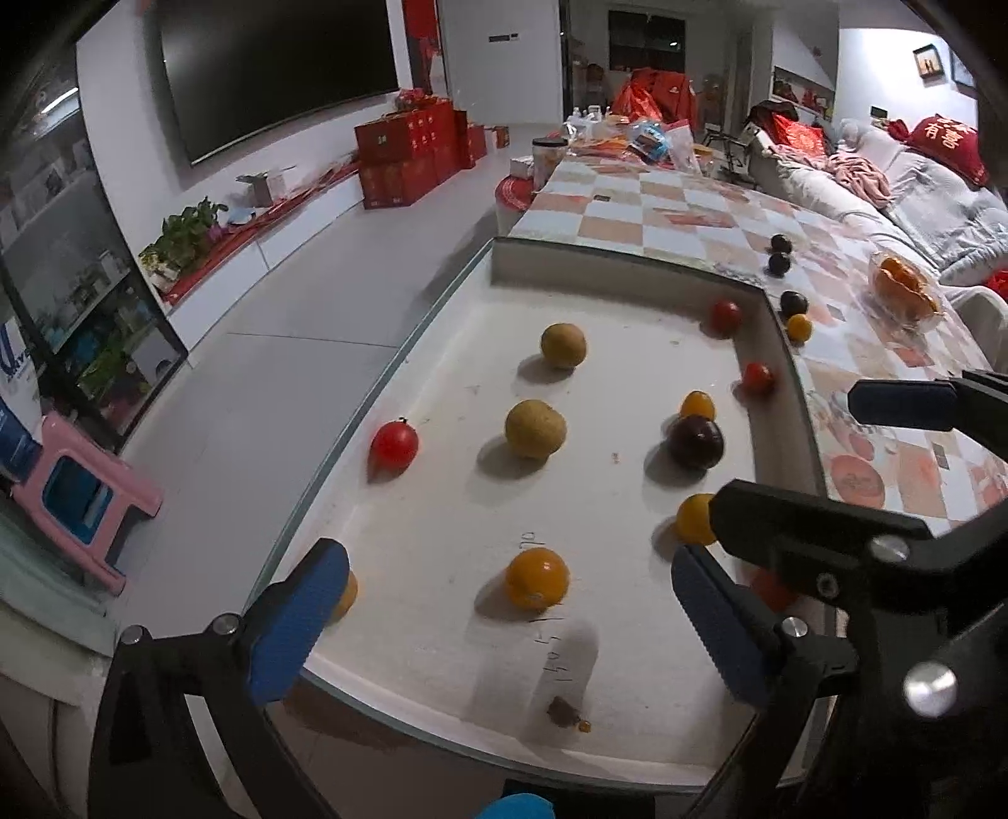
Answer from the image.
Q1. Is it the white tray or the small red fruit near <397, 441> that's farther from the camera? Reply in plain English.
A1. I think the small red fruit.

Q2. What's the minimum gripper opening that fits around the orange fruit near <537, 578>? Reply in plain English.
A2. Close to 23 mm.

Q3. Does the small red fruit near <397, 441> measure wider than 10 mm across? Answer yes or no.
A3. yes

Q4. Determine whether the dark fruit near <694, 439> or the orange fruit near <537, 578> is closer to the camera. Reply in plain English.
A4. The orange fruit is the nearer one.

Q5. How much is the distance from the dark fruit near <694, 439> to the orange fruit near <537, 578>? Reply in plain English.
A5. My estimate is 92 mm.

